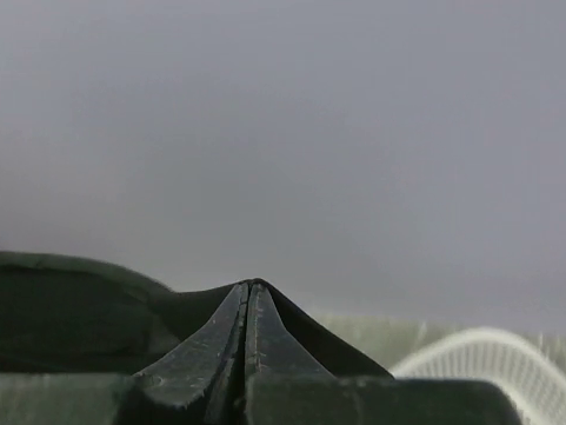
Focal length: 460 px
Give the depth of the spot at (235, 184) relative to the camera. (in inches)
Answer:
24.5
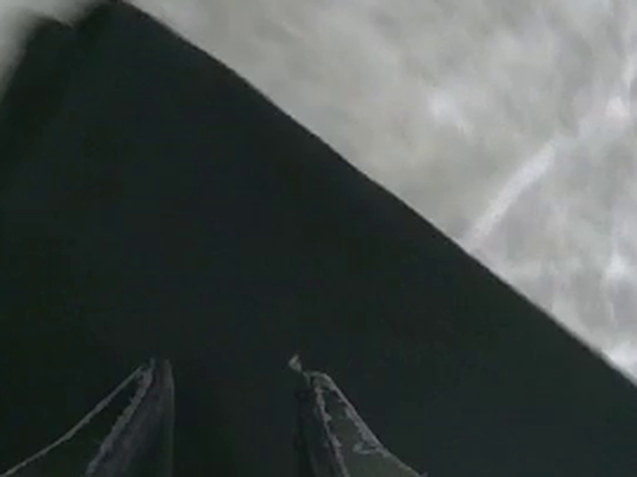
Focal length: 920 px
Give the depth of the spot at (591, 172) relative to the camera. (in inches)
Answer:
10.1
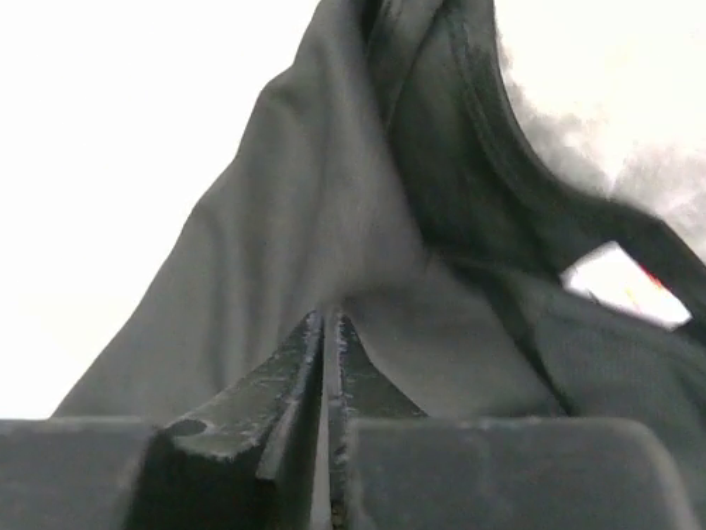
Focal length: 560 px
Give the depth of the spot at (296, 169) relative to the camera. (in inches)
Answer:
7.0
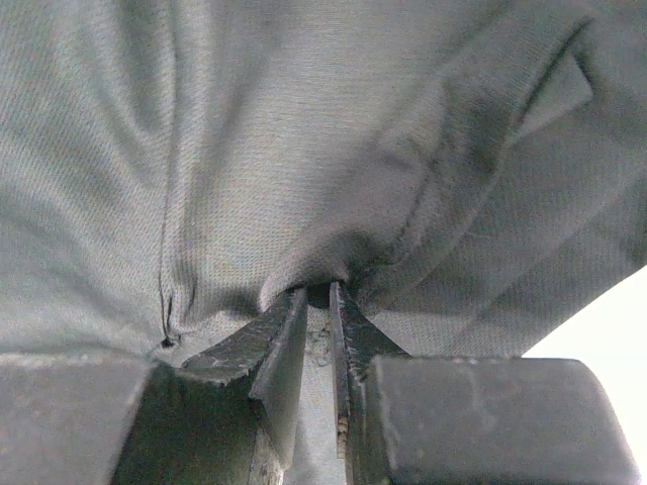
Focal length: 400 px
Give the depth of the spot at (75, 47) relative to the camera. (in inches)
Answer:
4.5
